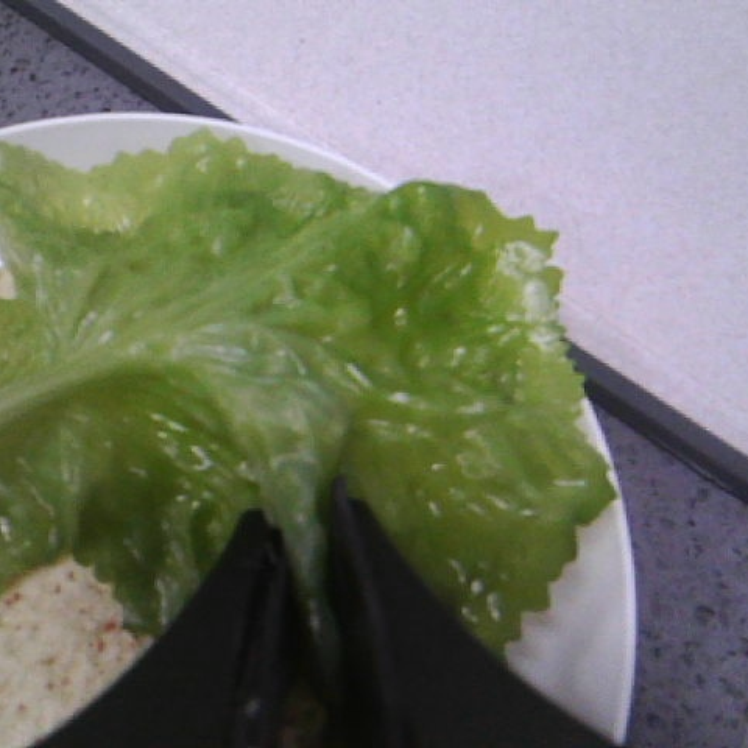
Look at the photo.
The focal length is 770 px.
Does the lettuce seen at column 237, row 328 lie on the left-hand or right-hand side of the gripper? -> left
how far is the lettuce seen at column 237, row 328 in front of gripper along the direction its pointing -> 1.0 in
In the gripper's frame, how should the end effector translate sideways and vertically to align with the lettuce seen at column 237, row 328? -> left: 0.5 in, up: 1.2 in
